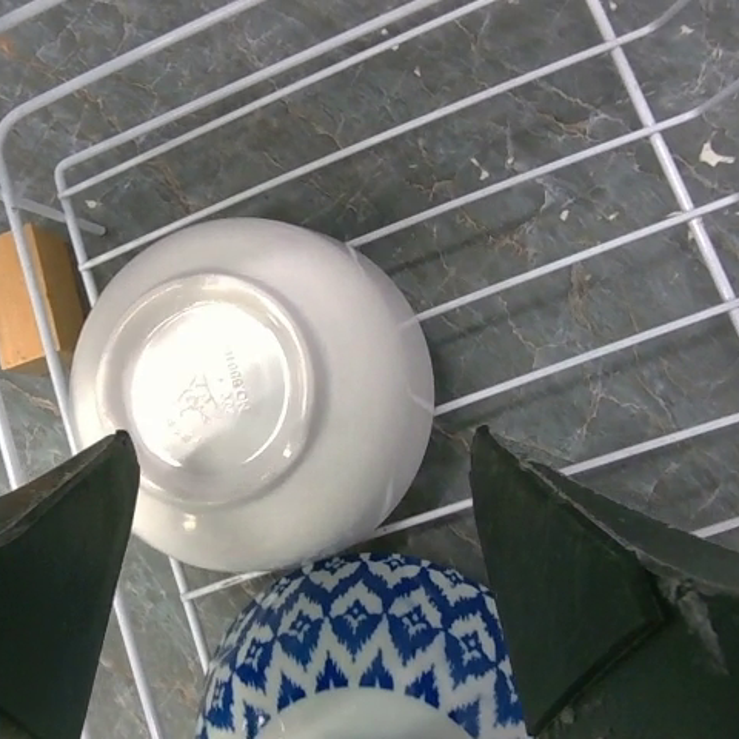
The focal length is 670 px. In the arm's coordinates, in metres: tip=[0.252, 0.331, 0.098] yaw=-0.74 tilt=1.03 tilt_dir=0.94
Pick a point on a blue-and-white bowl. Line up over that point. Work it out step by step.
Blue-and-white bowl: pixel (370, 655)
Going straight down, the gripper lands at: (311, 447)
Gap right in the image ≈ 0.013 m
Gap up in the image ≈ -0.052 m
Image right, in the arm's axes = (cos(yaw), sin(yaw)) = (cos(-0.74), sin(-0.74)) = (0.738, -0.674)
Image up, in the arm's axes = (-sin(yaw), cos(yaw)) = (0.674, 0.738)
Move = gap right × image right + gap up × image up = 0.013 × (0.738, -0.674) + (-0.052) × (0.674, 0.738) = (-0.025, -0.047) m
Target = tip + move = (0.252, 0.331) + (-0.025, -0.047) = (0.227, 0.284) m
Distance to move = √((-0.025)² + (-0.047)²) = 0.053 m
Lined up before moving (within 0.02 m)? 0.053 ≥ 0.02, so no
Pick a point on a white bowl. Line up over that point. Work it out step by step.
White bowl: pixel (253, 408)
Going straight down, the gripper lands at: (311, 447)
Gap right in the image ≈ -0.014 m
Gap up in the image ≈ 0.009 m
Image right, in the arm's axes = (cos(yaw), sin(yaw)) = (cos(-0.74), sin(-0.74)) = (0.738, -0.674)
Image up, in the arm's axes = (-sin(yaw), cos(yaw)) = (0.674, 0.738)
Move = gap right × image right + gap up × image up = -0.014 × (0.738, -0.674) + 0.009 × (0.674, 0.738) = (-0.004, 0.016) m
Target = tip + move = (0.252, 0.331) + (-0.004, 0.016) = (0.248, 0.347) m
Distance to move = √((-0.004)² + 0.016²) = 0.016 m
Lined up before moving (within 0.02 m)? 0.016 < 0.02, so yes
